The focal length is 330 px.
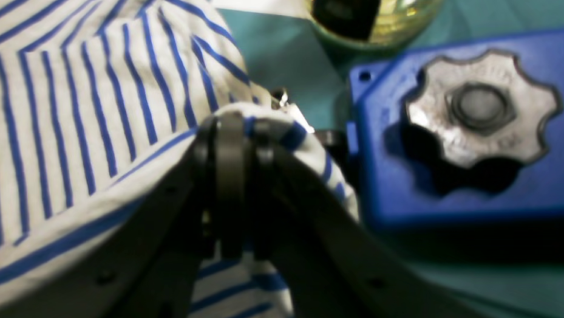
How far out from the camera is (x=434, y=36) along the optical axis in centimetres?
24.4

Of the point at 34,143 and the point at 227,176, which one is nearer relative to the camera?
the point at 227,176

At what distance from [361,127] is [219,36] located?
12.5 centimetres

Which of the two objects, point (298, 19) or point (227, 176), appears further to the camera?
point (298, 19)

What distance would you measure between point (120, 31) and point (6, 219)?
163 millimetres

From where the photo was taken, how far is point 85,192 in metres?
0.217

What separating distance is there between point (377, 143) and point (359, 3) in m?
0.087

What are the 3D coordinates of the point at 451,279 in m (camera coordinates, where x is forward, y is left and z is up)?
(0.199, -0.094, -0.067)

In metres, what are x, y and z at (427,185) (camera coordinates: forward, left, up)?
(0.175, -0.071, -0.013)

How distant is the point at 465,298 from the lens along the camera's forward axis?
196 mm

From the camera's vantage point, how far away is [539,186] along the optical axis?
171 millimetres

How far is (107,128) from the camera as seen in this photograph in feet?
0.757

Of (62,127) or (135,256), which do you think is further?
(62,127)

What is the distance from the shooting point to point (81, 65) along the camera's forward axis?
0.245m

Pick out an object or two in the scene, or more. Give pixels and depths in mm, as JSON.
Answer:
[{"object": "blue block", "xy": [478, 127], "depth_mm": 162}]

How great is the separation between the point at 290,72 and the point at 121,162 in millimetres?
136

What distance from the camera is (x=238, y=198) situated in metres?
0.092

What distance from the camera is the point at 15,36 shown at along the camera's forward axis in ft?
0.819
